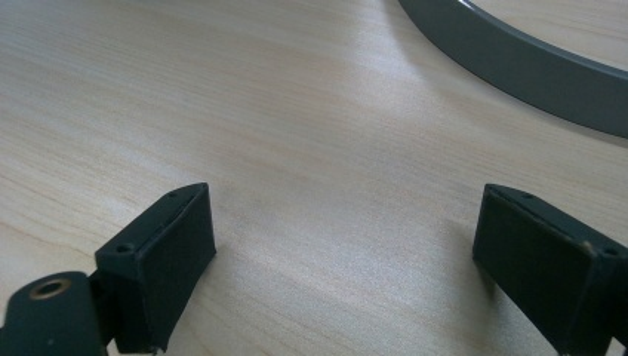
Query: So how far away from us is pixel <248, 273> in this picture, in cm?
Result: 10.3 centimetres
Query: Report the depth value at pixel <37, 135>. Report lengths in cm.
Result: 13.1 centimetres
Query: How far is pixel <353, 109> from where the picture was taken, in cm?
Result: 13.8 centimetres
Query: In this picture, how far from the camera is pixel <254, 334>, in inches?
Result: 3.7 inches
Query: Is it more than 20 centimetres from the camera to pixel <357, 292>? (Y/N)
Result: N
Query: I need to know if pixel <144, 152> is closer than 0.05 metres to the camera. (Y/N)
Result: N
